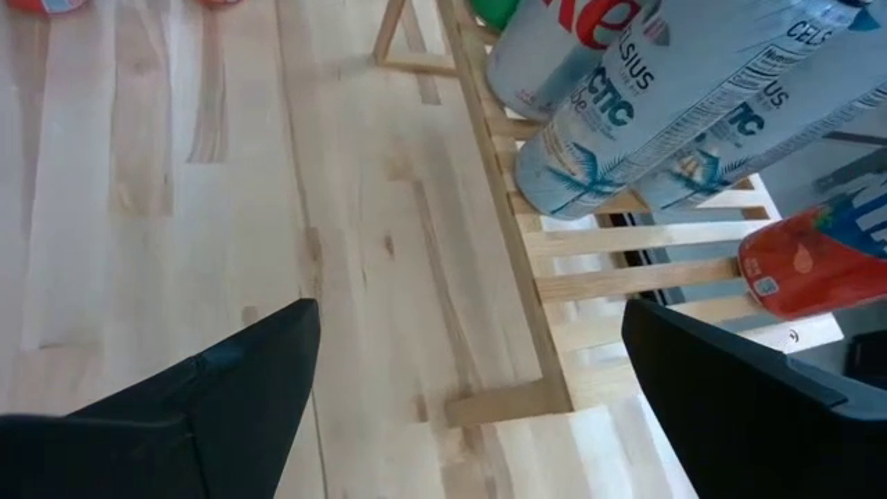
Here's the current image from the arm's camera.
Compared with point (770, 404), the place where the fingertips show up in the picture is higher.
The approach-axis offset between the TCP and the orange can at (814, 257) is 0.146 m.
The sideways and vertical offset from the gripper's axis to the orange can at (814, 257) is 0.208 m to the right and 0.042 m down.
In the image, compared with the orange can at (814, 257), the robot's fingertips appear lower.
